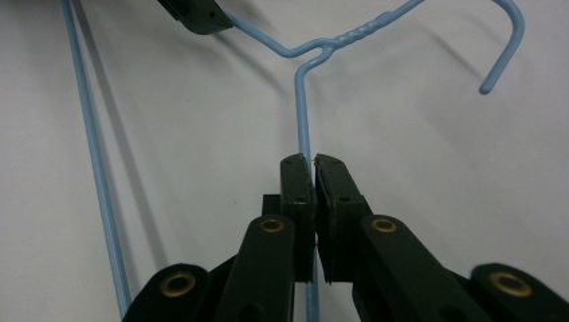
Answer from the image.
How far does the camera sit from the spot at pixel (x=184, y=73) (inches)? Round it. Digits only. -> 6
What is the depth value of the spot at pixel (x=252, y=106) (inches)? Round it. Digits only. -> 6
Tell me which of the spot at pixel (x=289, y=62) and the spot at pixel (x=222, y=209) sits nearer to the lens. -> spot at pixel (x=222, y=209)
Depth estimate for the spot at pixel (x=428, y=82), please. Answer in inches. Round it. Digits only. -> 6
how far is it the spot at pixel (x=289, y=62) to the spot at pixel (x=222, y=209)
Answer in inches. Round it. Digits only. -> 3
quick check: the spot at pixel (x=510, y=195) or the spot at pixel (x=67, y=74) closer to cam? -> spot at pixel (x=510, y=195)
